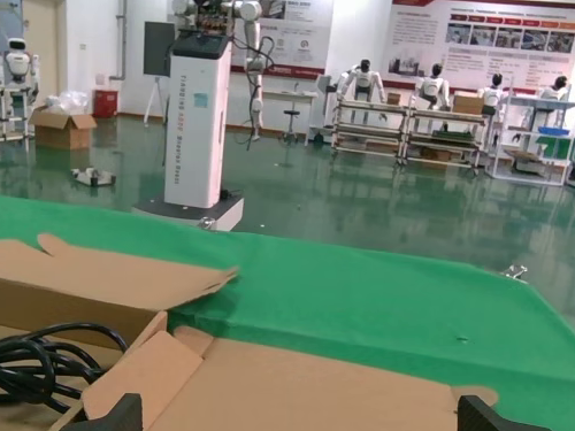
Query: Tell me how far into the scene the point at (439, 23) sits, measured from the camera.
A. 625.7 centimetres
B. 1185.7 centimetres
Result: A
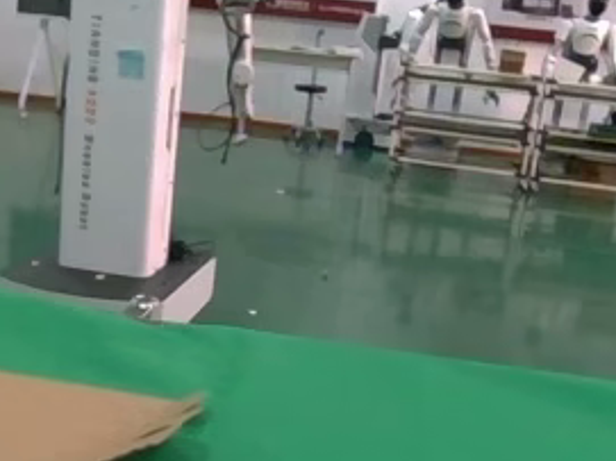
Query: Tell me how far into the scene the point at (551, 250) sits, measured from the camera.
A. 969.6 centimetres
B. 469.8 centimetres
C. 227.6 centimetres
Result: B
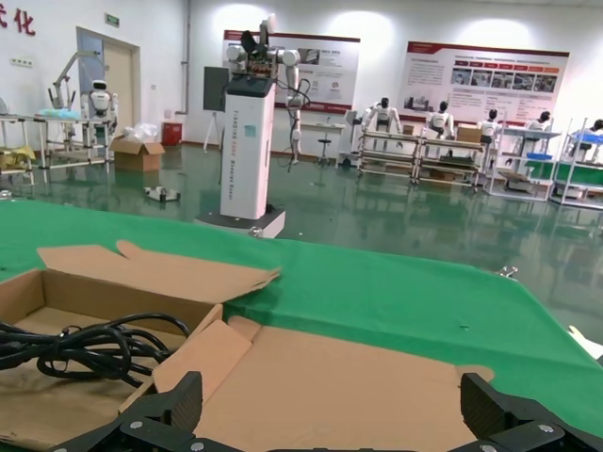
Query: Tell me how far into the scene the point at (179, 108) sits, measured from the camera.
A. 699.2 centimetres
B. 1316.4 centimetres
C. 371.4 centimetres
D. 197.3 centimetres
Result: A
